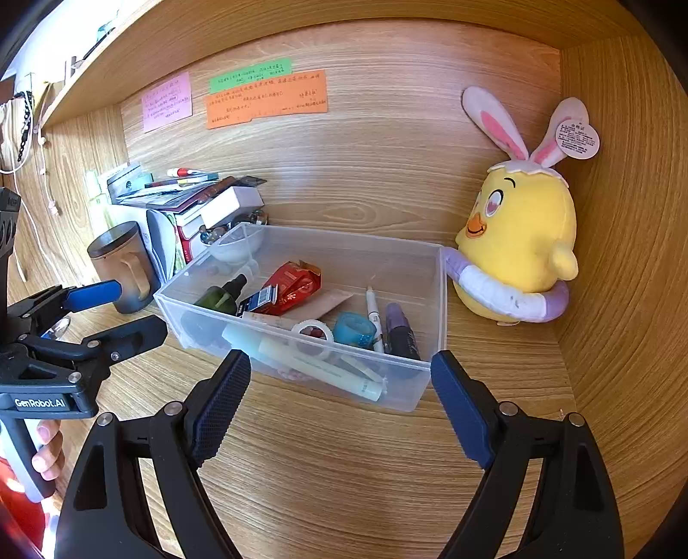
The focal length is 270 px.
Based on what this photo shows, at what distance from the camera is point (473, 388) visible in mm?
81

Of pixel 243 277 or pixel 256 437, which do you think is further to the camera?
pixel 243 277

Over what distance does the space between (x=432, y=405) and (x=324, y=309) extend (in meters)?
0.150

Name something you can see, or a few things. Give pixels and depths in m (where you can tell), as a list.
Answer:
- red packet (297, 286): 0.274 m
- purple tube (400, 331): 0.240 m
- white tape ring (313, 330)
- dark green dropper bottle (222, 297): 0.279 m
- clear plastic bin (344, 250)
- yellow plush chick (520, 241): 0.194 m

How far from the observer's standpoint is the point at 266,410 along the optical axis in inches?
8.14

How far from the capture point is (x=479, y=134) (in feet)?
0.877

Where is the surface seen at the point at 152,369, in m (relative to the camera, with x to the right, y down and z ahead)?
(-0.211, 0.094, 0.236)

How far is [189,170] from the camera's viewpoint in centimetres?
38.1

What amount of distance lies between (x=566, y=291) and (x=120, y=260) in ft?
1.758

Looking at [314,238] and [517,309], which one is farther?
[314,238]

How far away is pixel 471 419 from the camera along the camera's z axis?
70 mm

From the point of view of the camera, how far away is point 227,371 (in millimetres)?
94

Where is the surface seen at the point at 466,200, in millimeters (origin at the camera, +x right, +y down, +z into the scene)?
(177, -119, 326)

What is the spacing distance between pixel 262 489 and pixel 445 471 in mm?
138

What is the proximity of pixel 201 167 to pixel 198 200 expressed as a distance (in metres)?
0.125

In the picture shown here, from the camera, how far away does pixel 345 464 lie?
0.167 meters

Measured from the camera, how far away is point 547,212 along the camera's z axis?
17.5 cm

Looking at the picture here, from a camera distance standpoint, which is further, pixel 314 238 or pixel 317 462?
pixel 314 238
